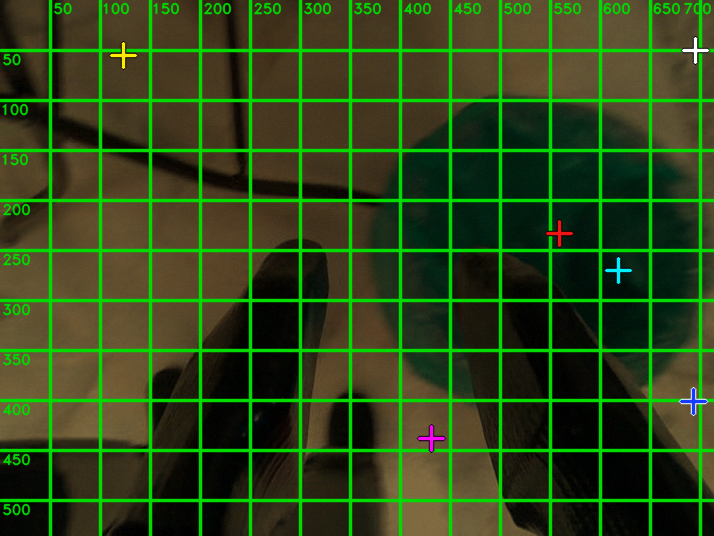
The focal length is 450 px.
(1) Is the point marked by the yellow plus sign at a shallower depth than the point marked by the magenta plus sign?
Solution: No.
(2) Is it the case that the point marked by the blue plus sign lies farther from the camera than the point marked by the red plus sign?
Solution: Yes.
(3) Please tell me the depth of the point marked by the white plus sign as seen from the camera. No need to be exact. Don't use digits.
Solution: Seventy-five centimetres.
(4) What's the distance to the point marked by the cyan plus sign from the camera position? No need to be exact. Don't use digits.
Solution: Forty-five centimetres.
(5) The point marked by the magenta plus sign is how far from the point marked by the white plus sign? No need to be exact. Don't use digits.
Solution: Seventy-six centimetres.
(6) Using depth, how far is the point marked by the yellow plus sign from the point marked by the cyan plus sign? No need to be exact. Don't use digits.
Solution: Eighty-eight centimetres.
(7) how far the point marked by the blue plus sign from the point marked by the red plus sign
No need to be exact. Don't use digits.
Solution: Thirty-three centimetres.
